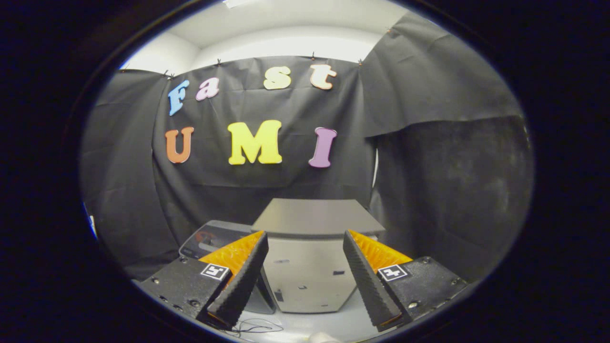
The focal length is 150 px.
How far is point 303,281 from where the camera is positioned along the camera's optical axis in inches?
15.41

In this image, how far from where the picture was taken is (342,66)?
2.941ft

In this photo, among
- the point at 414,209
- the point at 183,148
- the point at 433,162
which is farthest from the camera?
the point at 183,148

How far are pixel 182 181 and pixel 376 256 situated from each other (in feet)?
4.278

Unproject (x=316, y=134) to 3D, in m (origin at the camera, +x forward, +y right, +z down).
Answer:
(0.969, 0.044, -0.290)

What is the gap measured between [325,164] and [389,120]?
526 mm

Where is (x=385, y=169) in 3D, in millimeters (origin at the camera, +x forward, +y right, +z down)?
(848, 458, -25)

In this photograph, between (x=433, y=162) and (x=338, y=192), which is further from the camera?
(x=338, y=192)

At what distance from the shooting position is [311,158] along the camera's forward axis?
0.994 meters

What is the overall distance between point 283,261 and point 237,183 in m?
0.747

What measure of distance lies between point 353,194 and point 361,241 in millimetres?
886

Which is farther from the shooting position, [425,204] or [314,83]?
[314,83]

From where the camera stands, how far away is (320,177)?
1.026m

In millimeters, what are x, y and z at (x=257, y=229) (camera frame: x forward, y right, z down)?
(359, -136, 169)

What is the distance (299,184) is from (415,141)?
2.471ft

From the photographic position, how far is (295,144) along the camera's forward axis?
3.162 feet

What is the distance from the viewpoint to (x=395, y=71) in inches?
18.50

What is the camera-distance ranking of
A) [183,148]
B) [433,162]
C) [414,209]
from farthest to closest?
[183,148], [414,209], [433,162]

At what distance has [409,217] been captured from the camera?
2.000ft

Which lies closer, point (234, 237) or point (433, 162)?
point (433, 162)

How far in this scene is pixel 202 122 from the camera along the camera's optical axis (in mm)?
839

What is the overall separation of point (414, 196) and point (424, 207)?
3.54 inches

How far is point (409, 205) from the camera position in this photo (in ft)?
2.045
